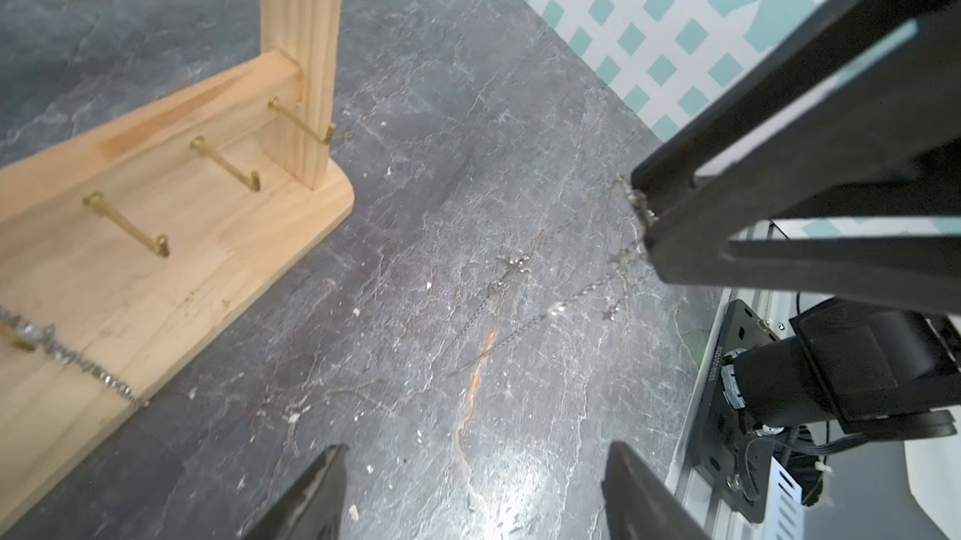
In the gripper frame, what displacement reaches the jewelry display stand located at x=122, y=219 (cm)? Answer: left: 12.5cm, then up: 4.0cm, then forward: 6.2cm
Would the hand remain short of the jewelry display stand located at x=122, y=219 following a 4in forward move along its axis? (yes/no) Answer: no
